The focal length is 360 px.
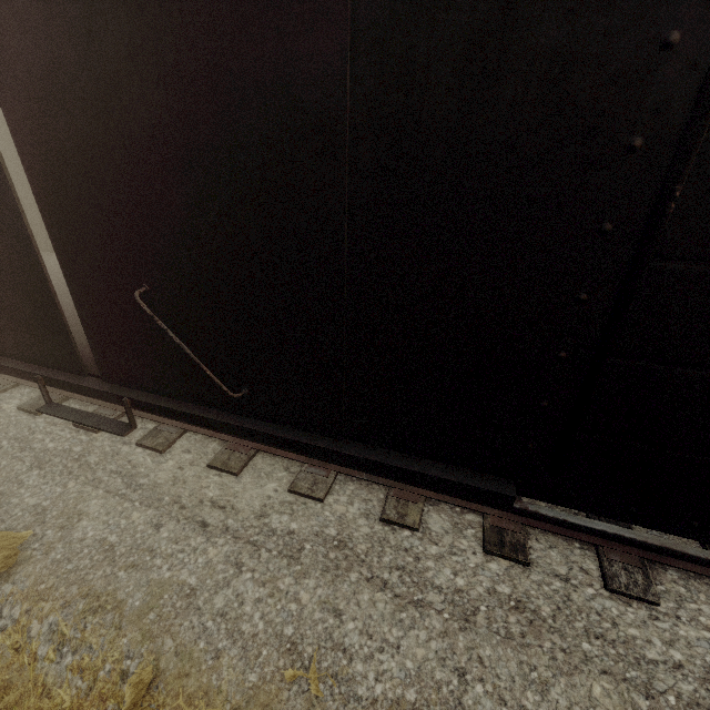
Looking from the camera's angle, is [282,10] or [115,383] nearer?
[282,10]

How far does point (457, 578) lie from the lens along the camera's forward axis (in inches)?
122

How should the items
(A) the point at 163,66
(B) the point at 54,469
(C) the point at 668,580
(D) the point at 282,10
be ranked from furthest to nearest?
(B) the point at 54,469, (C) the point at 668,580, (A) the point at 163,66, (D) the point at 282,10

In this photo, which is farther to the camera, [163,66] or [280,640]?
[280,640]

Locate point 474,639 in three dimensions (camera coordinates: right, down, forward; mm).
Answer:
(946, 2258, 2816)

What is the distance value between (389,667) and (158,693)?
1.73 m

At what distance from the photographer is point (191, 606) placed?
117 inches

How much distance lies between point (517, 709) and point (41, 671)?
3.62m

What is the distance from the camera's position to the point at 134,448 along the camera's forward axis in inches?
170

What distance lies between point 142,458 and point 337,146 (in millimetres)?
4088

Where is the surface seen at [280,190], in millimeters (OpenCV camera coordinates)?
(-423, -930, 2004)

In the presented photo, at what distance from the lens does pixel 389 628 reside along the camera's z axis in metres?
2.86

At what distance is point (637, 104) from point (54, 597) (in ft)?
16.8

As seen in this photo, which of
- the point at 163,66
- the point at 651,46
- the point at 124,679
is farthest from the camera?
the point at 124,679

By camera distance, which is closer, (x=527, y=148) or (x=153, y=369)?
(x=527, y=148)

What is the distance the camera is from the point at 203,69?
6.05ft

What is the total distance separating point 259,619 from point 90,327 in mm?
2828

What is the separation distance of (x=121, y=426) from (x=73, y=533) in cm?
127

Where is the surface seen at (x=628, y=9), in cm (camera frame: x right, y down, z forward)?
(102, -128, 132)

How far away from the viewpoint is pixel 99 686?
2.71m

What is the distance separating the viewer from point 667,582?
3096 millimetres

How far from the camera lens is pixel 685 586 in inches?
121

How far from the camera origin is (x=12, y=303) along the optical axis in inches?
128
